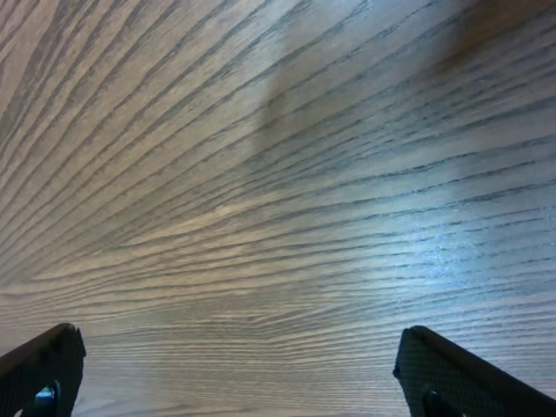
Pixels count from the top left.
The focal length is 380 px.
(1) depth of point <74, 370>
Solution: 8.7 centimetres
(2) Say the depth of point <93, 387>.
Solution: 38.7 centimetres
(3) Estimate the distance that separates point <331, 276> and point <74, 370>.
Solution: 12.6 centimetres
